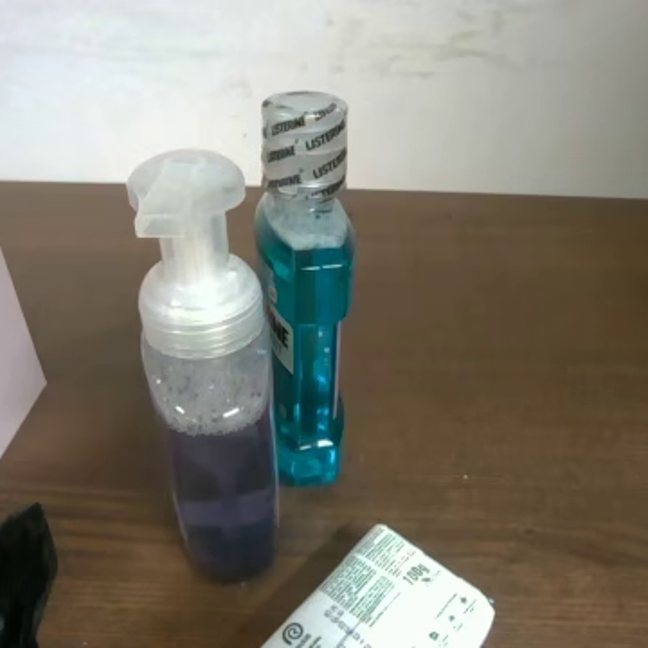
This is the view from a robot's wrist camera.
(1) To hold on to the foam pump bottle at [202, 314] with a single half-width crop, which side should I cut away, right or left?
Solution: right
(2) Switching this landscape shot to portrait by rotating it 90 degrees to the right, is the foam pump bottle at [202, 314] above or below the teal mouthwash bottle at [303, 218]?
Solution: above
(3) If this image were a map with north pointing up, which of the teal mouthwash bottle at [303, 218] or the white packet at [391, 602] would lie further north?
Solution: the teal mouthwash bottle
